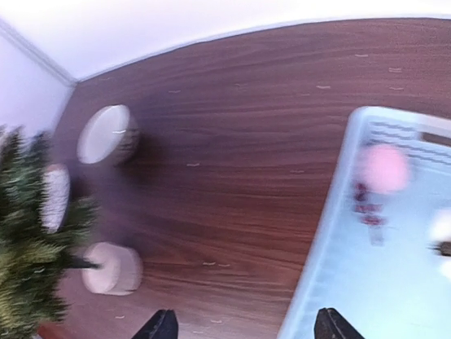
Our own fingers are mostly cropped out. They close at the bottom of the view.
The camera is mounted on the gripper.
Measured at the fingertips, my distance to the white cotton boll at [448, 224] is ten inches.
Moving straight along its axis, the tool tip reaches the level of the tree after three inches.
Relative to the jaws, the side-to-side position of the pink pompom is six inches to the right.
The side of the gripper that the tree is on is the left.
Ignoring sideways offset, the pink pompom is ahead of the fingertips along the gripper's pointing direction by seven inches.
